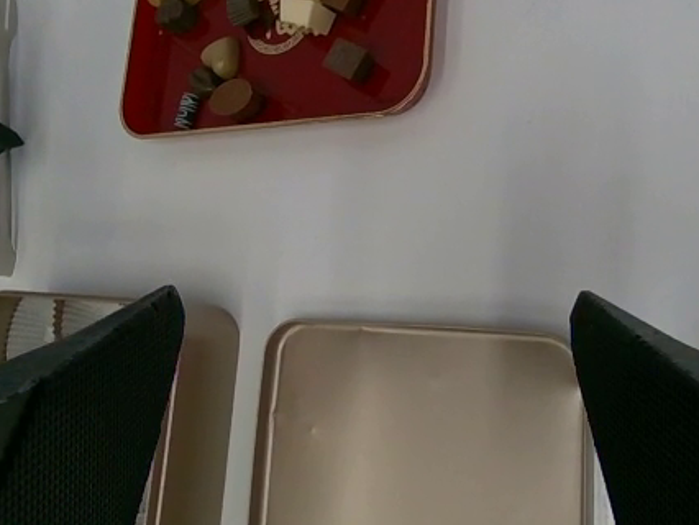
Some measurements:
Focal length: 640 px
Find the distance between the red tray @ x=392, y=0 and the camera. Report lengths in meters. 0.387 m.
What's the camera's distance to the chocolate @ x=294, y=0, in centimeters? 39.1 cm.
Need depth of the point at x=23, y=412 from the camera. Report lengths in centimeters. 8.9 cm.
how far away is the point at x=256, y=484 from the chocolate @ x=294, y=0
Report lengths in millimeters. 294 mm.
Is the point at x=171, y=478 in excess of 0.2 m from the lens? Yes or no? Yes.
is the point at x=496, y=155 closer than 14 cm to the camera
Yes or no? No.
